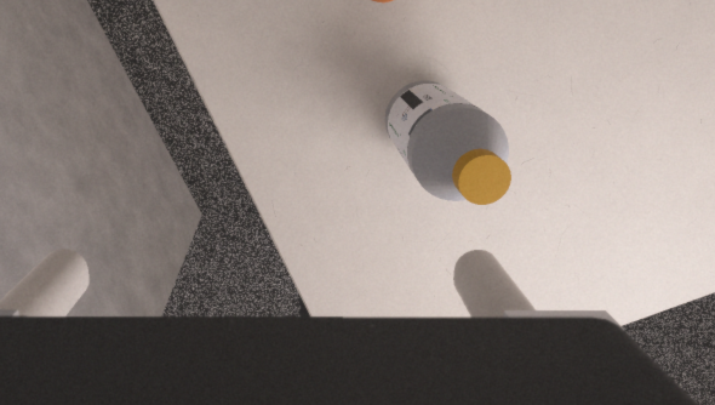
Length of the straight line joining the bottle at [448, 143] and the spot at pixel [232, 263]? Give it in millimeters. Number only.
1207
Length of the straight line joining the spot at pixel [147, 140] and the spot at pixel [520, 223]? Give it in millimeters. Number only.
961
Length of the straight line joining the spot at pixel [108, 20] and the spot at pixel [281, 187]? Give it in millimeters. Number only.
974
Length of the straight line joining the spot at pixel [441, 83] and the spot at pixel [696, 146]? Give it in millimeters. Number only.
233
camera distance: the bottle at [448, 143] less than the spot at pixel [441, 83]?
yep
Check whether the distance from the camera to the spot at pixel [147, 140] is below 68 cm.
nope
